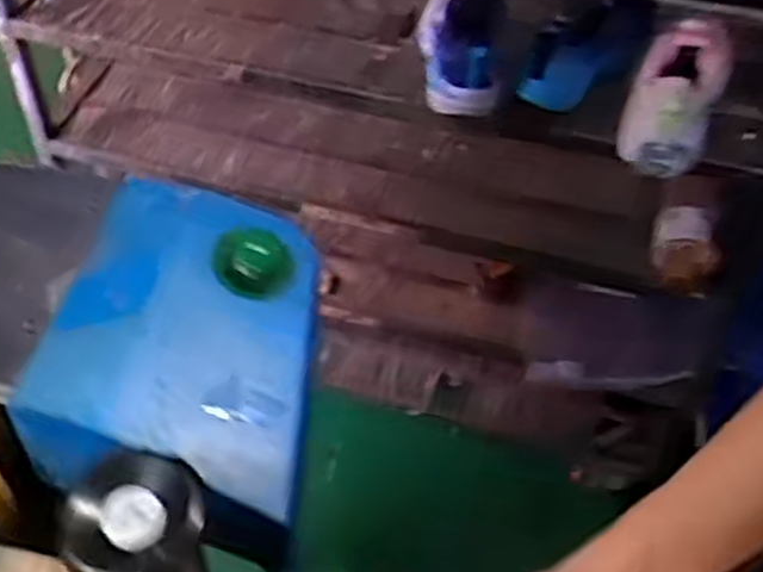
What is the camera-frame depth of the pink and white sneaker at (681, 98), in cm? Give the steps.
Edge pixels: (702, 17), (646, 174)
Real size across the view ≈ 17.1 cm
Apparent size = sqrt((702 - 646)^2 + (174 - 17)^2) = 167 px
Focal length ≈ 920 px
Distance from the camera = focal length * real size / apparent size = 920 * 17.1 / 167 = 94.2 cm
